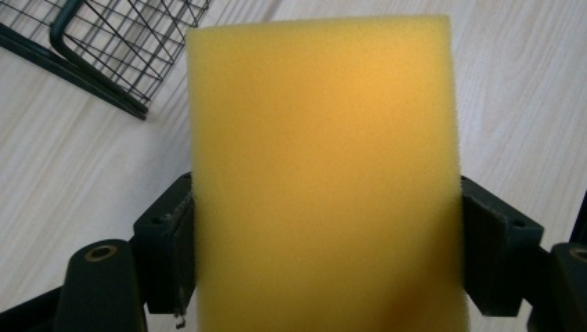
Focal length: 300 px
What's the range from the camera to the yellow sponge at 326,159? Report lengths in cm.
7.1 cm.
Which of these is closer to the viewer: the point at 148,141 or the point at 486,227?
The point at 486,227.
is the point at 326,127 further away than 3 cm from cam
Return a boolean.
True
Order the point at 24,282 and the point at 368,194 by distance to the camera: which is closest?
The point at 368,194.
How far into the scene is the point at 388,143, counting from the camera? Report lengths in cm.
7.1 cm.
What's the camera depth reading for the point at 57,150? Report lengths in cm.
16.9 cm.
